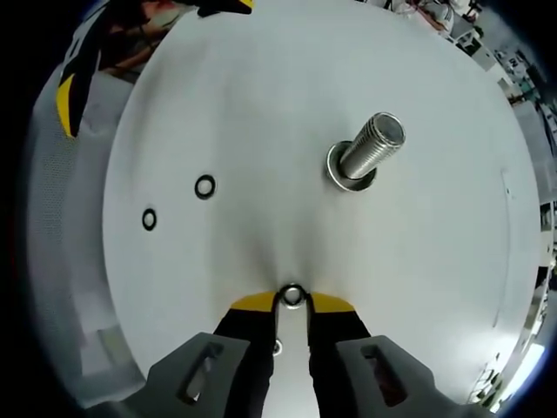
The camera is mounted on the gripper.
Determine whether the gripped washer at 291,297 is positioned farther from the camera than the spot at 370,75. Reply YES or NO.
NO

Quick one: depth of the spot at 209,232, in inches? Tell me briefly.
The depth is 5 inches.

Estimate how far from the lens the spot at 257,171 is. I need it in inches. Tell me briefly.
I'd say 5 inches.

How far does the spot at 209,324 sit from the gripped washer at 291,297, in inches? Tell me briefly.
It's about 3 inches.

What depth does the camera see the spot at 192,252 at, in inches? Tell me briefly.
Estimated at 5 inches.

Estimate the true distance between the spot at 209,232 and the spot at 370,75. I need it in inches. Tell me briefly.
Somewhere around 9 inches.

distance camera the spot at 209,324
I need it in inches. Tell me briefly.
The camera is 5 inches from the spot at 209,324.

